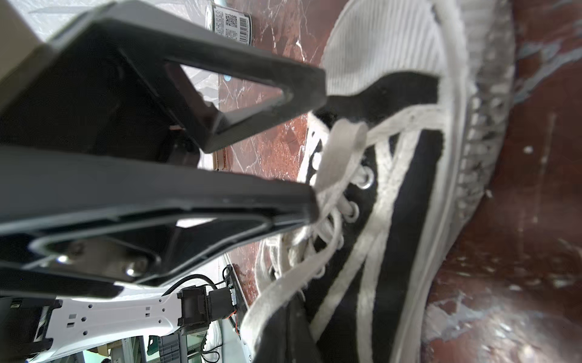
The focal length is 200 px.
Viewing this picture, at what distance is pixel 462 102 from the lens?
0.065 metres

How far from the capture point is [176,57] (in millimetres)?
74

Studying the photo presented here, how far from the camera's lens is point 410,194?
0.071m

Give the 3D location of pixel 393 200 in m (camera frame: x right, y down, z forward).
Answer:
(0.039, 0.006, 0.074)

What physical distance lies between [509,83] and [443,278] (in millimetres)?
81

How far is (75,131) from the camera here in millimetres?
64

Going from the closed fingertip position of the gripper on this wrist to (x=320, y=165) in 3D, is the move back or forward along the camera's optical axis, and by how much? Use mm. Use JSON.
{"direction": "back", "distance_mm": 21}

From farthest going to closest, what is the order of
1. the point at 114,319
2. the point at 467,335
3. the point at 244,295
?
the point at 244,295, the point at 114,319, the point at 467,335

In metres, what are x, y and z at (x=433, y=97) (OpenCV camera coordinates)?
(0.049, -0.026, 0.067)

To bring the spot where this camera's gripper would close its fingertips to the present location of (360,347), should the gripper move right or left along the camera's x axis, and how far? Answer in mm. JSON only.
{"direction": "right", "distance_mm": 30}

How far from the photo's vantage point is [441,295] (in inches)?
3.97

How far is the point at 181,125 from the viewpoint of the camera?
10.5 cm

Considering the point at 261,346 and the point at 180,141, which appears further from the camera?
the point at 180,141

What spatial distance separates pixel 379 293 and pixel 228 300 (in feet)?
1.662

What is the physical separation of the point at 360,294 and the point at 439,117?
0.065 metres

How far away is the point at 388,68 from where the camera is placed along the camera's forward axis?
78mm

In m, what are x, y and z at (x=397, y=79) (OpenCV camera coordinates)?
(0.042, -0.035, 0.075)

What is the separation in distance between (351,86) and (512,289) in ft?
0.329

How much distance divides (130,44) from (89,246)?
2.59 inches

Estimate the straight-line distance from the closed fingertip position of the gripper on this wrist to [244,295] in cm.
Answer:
42.6

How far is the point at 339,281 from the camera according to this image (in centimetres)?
8.3

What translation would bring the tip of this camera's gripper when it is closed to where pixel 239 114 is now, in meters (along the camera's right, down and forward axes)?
(-0.021, -0.082, 0.007)

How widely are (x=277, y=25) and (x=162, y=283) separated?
27.7 centimetres

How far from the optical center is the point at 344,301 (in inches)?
3.20

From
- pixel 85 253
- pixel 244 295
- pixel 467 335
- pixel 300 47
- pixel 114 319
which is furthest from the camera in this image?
pixel 244 295

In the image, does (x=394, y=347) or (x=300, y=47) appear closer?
(x=394, y=347)

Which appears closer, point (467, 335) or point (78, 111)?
point (78, 111)
